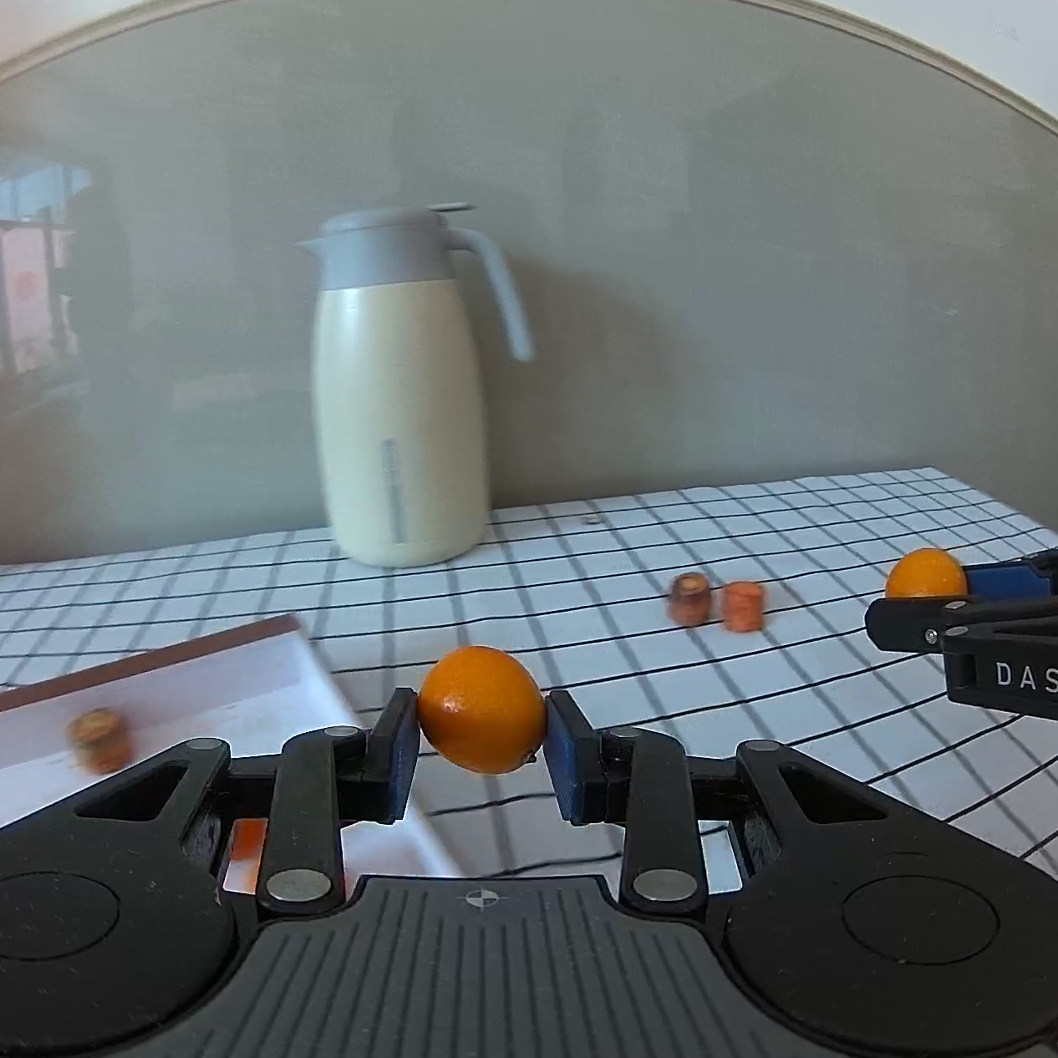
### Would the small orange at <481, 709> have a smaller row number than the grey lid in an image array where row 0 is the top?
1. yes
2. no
2.

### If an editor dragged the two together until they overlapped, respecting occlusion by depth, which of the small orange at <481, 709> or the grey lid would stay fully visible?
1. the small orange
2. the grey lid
1.

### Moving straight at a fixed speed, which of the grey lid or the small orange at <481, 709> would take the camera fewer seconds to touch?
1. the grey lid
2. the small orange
2.

